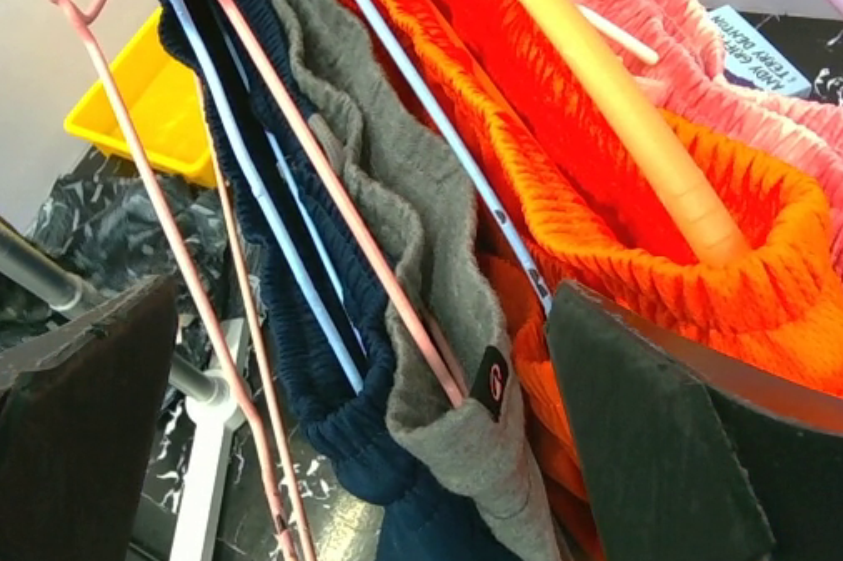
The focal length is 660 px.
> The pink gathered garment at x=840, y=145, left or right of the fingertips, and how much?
Looks like 14.3 cm to the right.
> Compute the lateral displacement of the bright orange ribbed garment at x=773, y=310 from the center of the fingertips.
Maybe 7.8 cm to the right.
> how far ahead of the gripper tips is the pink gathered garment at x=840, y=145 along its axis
5.6 cm from the fingertips.
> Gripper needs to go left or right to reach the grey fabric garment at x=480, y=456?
It's right for the grey fabric garment at x=480, y=456.
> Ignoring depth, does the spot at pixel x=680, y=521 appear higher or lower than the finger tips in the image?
The spot at pixel x=680, y=521 is lower in the image.
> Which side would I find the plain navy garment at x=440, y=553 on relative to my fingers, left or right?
Right, as far as I can tell.
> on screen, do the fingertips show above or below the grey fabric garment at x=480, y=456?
The fingertips appear above the grey fabric garment at x=480, y=456 in the image.
